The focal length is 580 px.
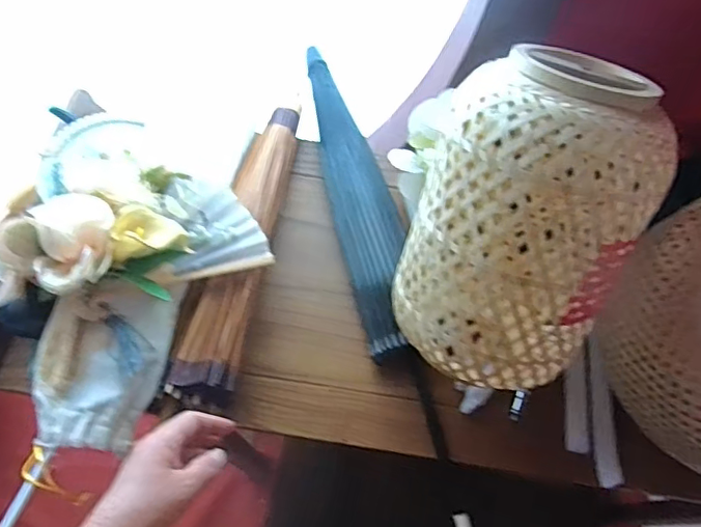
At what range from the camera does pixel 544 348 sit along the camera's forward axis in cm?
51.4

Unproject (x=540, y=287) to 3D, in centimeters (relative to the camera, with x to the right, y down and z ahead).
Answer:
(15.4, 2.0, 47.1)

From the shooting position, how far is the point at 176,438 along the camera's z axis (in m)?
0.475

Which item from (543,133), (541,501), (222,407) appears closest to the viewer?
(543,133)

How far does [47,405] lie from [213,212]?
0.259m

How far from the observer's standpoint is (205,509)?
133.3cm

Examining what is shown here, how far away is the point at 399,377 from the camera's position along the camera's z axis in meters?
0.671

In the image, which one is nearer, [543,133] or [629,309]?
[543,133]

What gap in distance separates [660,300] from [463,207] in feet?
0.696

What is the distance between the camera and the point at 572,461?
0.628 meters

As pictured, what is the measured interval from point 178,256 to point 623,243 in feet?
1.435

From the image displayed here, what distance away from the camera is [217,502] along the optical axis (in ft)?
4.412

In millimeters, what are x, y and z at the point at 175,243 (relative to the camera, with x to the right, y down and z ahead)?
(-177, -20, 589)

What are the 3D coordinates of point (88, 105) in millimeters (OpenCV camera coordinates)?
(-361, -218, 803)

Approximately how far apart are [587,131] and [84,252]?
17.79 inches

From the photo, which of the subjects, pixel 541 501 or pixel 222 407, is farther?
pixel 541 501

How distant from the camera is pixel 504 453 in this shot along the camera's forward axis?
634mm

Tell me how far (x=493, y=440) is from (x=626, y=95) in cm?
38.3

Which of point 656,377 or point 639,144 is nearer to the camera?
point 639,144

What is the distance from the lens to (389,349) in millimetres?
652

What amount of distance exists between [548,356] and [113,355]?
421 millimetres

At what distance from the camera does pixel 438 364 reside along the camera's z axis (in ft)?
1.814

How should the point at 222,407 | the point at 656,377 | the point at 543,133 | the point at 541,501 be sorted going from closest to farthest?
the point at 543,133 → the point at 656,377 → the point at 222,407 → the point at 541,501
